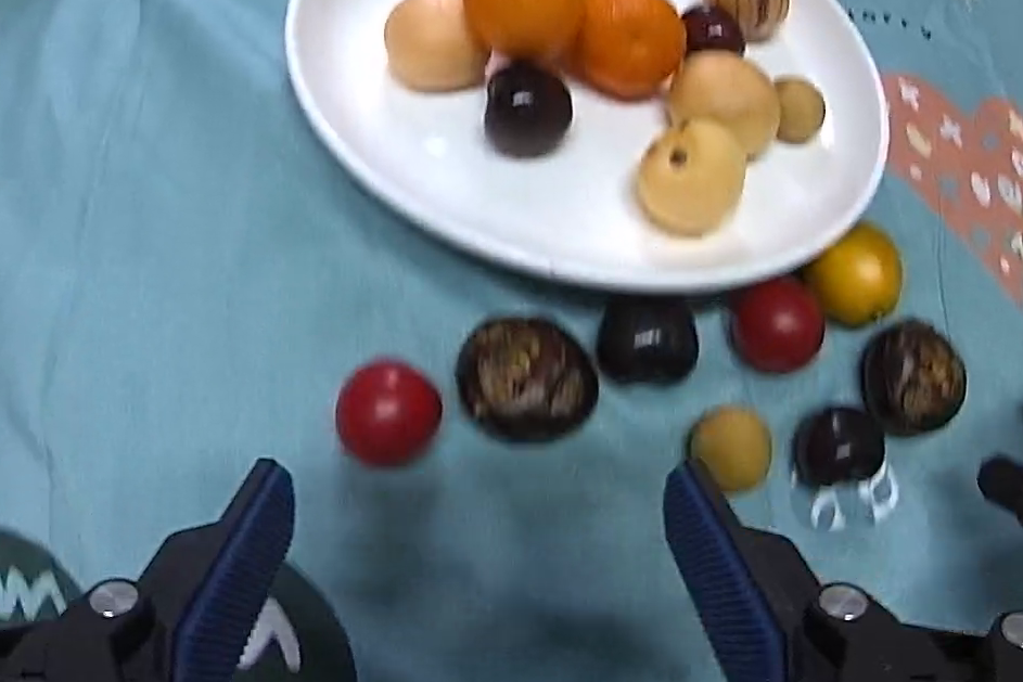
(1) Smaller in real life: the red fruit at (388, 407) or the big orange at (629, 39)?
a) the red fruit b) the big orange
Solution: a)
(2) Seen from the wrist camera, is moving the big orange at (629, 39) toward the red fruit at (388, 407) a move to the right or to the left?
a) right b) left
Solution: b)
(3) Take the big orange at (629, 39) as the reference point: in the frame, is the white plate at (563, 215) up or down from it?
a) down b) up
Solution: a)
(4) Moving the red fruit at (388, 407) toward the big orange at (629, 39): up or down, as seen in the picture?
a) down b) up
Solution: b)
